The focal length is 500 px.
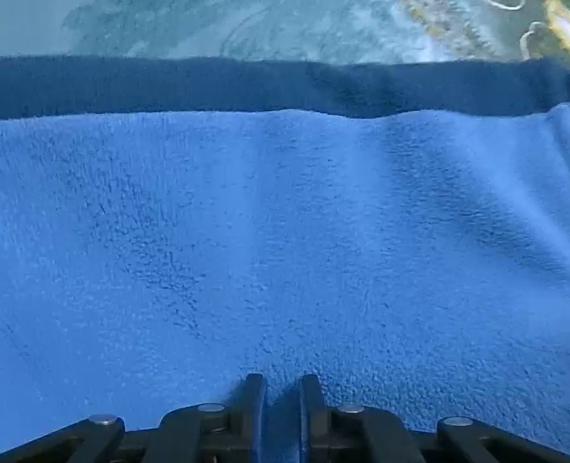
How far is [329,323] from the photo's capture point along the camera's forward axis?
0.463 ft

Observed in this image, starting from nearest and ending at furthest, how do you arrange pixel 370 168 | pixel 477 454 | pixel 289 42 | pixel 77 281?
pixel 477 454 → pixel 77 281 → pixel 370 168 → pixel 289 42

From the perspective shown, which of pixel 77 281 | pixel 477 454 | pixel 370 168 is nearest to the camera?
pixel 477 454

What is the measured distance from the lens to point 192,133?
0.155 meters

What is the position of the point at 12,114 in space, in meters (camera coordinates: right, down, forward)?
(-0.092, -0.041, 0.148)

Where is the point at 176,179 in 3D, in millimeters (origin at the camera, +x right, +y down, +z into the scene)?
(-33, -16, 149)

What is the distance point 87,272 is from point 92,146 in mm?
41

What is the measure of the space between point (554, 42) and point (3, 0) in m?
0.403

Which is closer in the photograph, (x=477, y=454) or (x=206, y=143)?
(x=477, y=454)

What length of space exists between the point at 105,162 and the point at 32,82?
0.151 ft

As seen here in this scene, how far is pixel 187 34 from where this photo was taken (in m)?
0.252

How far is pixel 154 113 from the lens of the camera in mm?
156

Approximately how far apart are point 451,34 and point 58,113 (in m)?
0.264

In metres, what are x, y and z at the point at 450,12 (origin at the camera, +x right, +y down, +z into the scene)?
(0.118, -0.159, 0.319)

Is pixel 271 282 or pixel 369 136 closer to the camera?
pixel 271 282

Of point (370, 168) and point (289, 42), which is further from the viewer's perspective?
point (289, 42)

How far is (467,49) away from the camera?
30.8 centimetres

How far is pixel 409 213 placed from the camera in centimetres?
15.7

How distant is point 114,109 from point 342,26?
177 mm

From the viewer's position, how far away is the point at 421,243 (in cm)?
15.4

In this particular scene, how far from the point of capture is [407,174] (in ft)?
0.534

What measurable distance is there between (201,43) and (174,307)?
167mm

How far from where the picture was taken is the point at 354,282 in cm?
14.6
